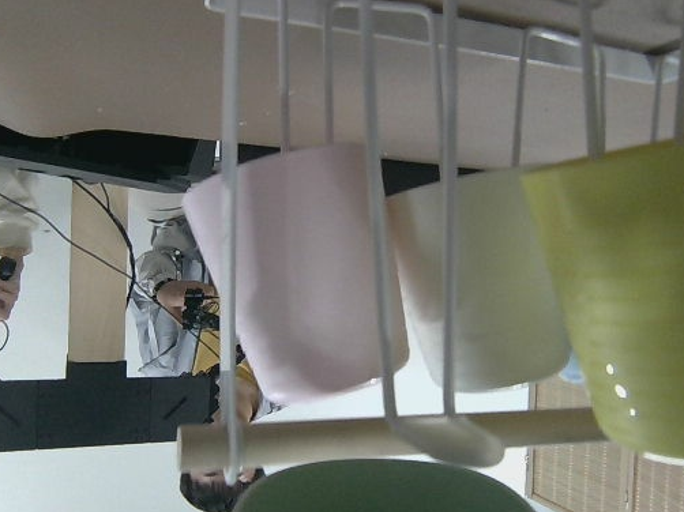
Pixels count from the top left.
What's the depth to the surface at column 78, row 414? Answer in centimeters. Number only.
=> 110.2
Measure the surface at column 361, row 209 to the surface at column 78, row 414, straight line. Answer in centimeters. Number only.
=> 104.8
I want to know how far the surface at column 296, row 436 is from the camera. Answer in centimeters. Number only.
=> 19.2
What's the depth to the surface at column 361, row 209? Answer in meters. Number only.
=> 0.215
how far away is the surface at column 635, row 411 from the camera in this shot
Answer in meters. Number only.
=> 0.164
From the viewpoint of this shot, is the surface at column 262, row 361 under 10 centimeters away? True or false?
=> False
